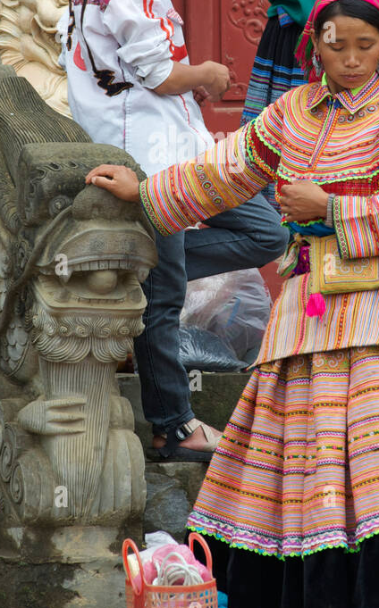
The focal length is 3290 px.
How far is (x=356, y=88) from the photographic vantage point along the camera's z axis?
7756mm

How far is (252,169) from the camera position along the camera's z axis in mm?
7978

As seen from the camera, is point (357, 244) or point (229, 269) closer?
point (357, 244)

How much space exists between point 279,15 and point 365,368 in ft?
5.91

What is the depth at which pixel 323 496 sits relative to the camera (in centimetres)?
740

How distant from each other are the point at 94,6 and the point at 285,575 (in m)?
1.94

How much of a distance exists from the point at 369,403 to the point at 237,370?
7.26ft

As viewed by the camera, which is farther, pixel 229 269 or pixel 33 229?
pixel 229 269

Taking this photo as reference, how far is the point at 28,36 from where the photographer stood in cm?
1078

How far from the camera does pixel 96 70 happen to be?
8836mm

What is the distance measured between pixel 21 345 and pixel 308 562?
114 cm

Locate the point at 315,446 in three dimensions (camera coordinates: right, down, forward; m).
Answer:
(0.29, 0.33, 7.53)

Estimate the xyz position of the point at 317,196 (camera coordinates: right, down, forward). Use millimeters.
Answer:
(294, -246, 7531)

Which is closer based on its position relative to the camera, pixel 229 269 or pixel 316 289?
pixel 316 289

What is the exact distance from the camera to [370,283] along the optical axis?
7.58 m

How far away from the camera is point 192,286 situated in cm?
997

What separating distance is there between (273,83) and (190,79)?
0.47 meters

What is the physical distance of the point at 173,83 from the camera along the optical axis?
874 centimetres

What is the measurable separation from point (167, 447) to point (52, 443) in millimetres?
968

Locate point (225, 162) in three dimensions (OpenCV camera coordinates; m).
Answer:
(0.09, -0.34, 7.94)

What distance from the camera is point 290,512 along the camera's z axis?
7.56 m
